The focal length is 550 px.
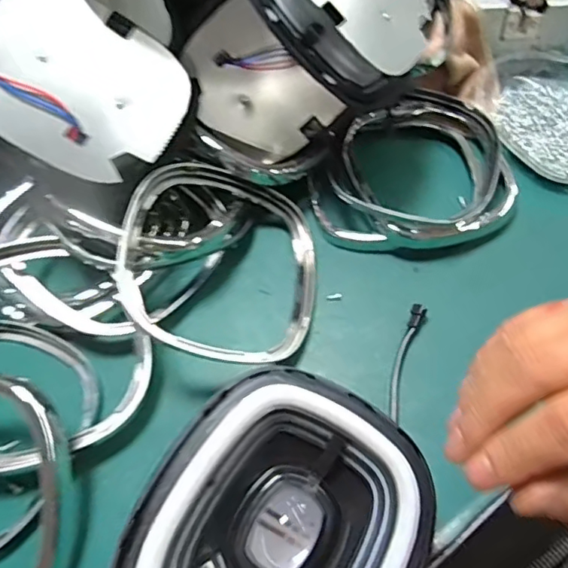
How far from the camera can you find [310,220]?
1.523ft

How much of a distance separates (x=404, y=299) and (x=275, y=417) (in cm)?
17.3

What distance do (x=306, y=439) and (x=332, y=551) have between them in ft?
0.19

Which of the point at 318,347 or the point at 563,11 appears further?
the point at 563,11

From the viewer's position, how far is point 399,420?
0.38m

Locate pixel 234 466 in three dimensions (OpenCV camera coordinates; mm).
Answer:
(-24, 94, 294)

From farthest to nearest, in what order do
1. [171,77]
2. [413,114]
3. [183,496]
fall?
[413,114] > [171,77] > [183,496]

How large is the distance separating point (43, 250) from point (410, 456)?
316 millimetres

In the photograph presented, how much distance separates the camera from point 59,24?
38.1cm

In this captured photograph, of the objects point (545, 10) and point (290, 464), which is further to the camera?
point (545, 10)

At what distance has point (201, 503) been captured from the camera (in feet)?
0.93

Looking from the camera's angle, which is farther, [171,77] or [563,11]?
[563,11]

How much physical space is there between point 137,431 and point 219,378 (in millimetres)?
65

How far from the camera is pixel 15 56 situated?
37.5cm

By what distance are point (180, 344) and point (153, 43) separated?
0.691 ft

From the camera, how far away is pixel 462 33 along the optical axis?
0.48 meters

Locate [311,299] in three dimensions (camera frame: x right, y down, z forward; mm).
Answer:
(24, 12, 433)

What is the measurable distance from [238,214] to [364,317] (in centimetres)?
13.8

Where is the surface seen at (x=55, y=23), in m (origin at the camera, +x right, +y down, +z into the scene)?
(-0.147, -0.171, 0.380)

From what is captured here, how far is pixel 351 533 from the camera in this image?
0.955 ft

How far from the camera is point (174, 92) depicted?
1.302 feet

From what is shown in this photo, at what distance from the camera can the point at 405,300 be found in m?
0.43

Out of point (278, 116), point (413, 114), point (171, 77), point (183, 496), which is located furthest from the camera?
point (413, 114)
